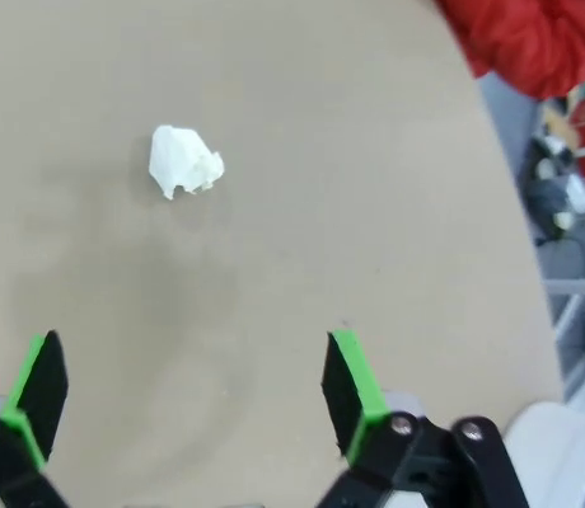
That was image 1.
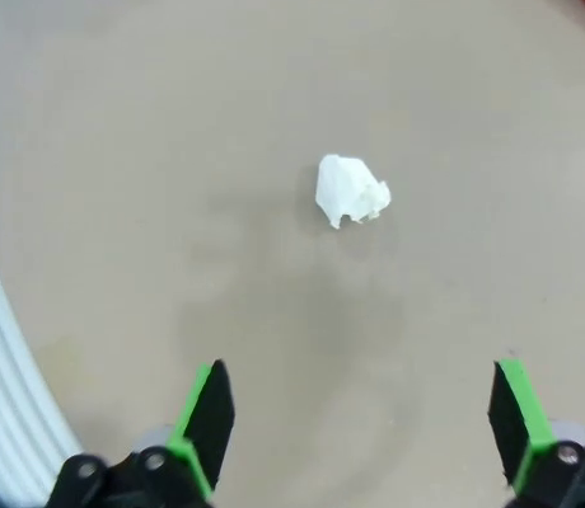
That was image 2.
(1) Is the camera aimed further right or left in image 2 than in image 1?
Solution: Left
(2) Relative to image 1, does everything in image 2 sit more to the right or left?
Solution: Right
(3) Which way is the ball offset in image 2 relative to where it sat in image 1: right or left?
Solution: Right
